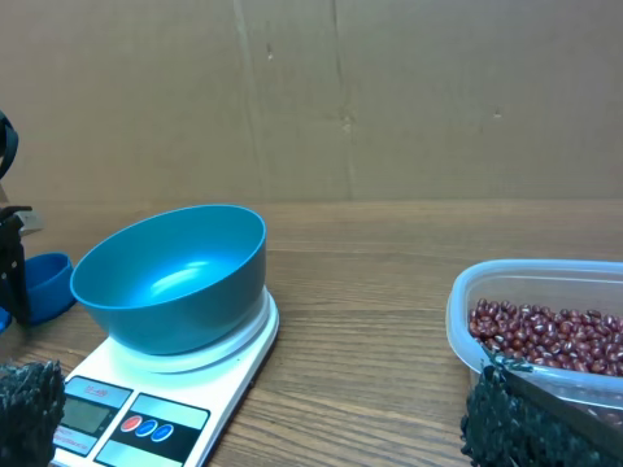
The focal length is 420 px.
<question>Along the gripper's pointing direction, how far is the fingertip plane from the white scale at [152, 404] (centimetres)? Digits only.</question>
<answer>15.8</answer>
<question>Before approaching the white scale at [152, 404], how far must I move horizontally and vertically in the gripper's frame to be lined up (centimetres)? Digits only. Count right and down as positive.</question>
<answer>(-9.0, 17.5)</answer>
